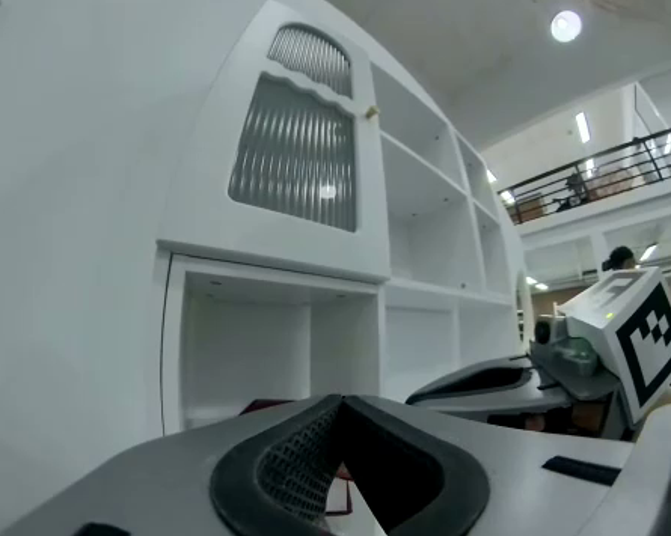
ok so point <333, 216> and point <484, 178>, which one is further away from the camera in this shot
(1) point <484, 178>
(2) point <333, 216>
1
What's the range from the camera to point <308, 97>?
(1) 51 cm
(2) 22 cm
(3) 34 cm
3
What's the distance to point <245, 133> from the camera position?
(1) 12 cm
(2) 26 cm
2
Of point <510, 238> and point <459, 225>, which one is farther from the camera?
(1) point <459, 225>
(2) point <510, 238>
2
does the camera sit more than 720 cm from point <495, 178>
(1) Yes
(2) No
2
